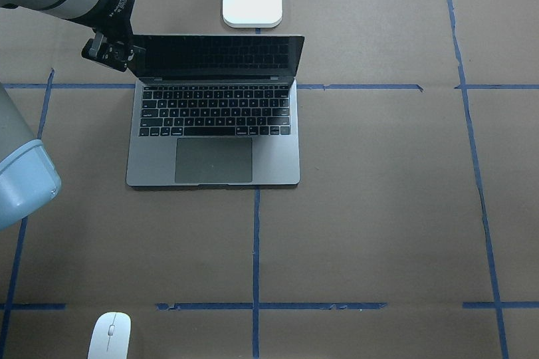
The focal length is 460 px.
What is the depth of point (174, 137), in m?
0.851
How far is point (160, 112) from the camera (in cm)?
86.3
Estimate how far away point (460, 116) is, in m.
0.882
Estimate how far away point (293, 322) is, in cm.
74.6
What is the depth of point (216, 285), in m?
0.766
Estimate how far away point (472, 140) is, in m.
0.861
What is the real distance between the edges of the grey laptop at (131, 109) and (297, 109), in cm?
31.0
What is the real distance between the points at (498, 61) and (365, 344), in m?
0.597
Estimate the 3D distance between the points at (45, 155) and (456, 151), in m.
0.709
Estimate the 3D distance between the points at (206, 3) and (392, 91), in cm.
41.9
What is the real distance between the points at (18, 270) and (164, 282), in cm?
24.5
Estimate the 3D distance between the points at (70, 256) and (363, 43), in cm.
67.3
